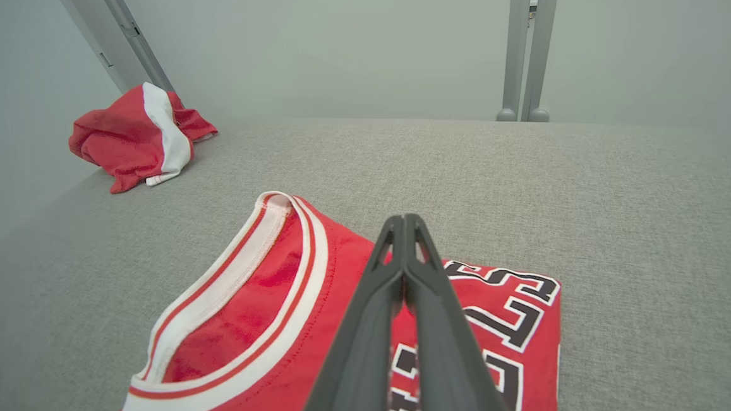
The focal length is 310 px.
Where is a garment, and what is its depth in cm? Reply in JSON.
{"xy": [133, 137], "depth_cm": 40.9}
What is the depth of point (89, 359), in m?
0.224
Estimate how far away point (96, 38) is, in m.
0.745
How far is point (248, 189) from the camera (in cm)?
34.2
